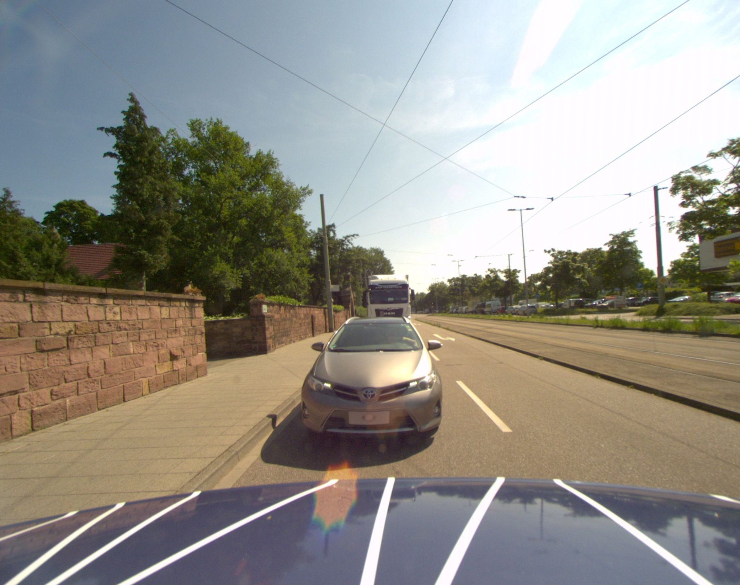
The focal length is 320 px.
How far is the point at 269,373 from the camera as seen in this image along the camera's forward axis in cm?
919

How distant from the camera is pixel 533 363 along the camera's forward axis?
9223 millimetres

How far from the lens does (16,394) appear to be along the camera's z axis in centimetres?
426

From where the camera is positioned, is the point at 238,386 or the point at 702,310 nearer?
the point at 238,386

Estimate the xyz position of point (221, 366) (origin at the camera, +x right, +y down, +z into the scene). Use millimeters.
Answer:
(-4913, 2500, 11070)

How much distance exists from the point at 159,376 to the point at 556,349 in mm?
11828

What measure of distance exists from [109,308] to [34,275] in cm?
2032

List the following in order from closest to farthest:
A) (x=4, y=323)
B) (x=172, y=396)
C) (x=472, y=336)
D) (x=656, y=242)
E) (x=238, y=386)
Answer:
1. (x=4, y=323)
2. (x=172, y=396)
3. (x=238, y=386)
4. (x=472, y=336)
5. (x=656, y=242)

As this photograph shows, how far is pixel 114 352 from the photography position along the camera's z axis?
571 centimetres

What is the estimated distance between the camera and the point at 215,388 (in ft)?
24.3

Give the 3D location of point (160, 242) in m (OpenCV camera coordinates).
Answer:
(-8.99, -2.10, 14.93)

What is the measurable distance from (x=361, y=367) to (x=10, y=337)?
14.2ft

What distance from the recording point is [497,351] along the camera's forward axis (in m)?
12.2

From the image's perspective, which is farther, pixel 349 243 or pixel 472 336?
pixel 349 243

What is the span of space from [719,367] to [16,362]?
1261cm

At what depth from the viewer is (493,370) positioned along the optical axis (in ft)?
27.4

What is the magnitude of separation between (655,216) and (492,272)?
39724 mm

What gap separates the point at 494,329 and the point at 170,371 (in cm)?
1944

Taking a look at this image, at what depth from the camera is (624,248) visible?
38.1 metres

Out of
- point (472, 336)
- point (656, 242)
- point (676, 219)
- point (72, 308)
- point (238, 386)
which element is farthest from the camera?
point (656, 242)

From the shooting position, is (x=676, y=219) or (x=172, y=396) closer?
(x=172, y=396)

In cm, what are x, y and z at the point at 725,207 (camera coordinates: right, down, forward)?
(1924, -457, 1654)

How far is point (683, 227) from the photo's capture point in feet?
66.3
